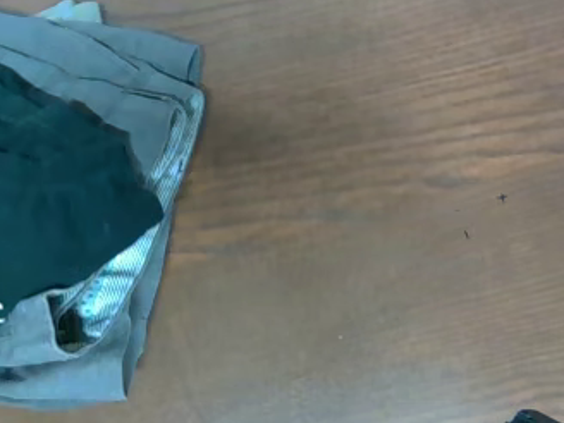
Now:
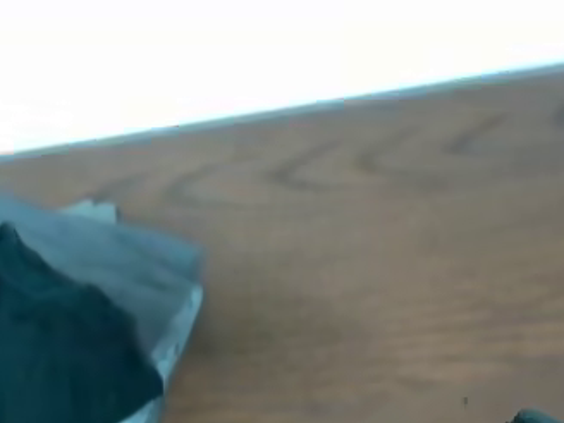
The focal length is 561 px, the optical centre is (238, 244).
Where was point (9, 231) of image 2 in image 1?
out of view
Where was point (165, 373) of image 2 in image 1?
[168, 193]
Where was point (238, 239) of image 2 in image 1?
[243, 29]
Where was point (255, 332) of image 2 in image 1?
[267, 137]
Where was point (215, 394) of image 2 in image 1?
[227, 208]
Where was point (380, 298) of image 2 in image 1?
[410, 86]
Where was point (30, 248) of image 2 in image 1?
[4, 65]
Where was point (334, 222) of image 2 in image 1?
out of view
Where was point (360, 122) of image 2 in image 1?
out of view
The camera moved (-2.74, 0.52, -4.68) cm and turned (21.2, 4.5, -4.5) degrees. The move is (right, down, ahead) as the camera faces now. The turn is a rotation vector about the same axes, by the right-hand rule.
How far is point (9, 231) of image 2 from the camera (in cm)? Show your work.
In image 1: out of view, so can't triangulate
Depth by eye: about 46.0 cm
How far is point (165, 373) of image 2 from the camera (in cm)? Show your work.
In image 1: (168, 193)
Lens distortion: small
Corrected for the turn = (168, 193) rotated by (-21.2, -4.5, 4.5) degrees = (115, 398)
Shift in x = 115 - 165 = -50 px
Pixels from centre = 115 - 238 = -123 px
Depth = (focal length * move right - pixels from centre * move ahead) / shift = (561 * (-2.74) - (-123) * (-4.68)) / (-50) = (-1537.14 - 575.64) / (-50) = -2112.78 / (-50) = 42.3 cm
